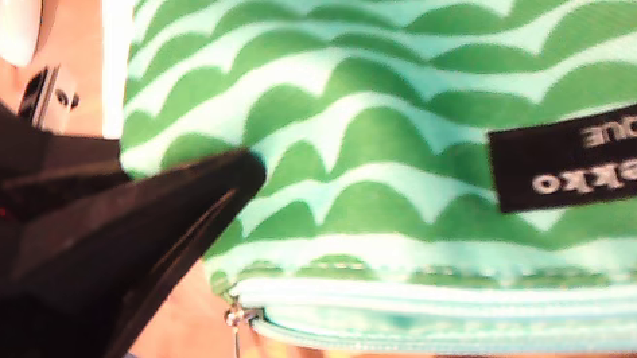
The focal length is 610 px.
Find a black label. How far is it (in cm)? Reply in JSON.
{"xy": [571, 167], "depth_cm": 12.3}
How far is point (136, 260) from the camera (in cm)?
16.0
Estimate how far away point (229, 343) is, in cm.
29.5
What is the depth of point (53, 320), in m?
0.167
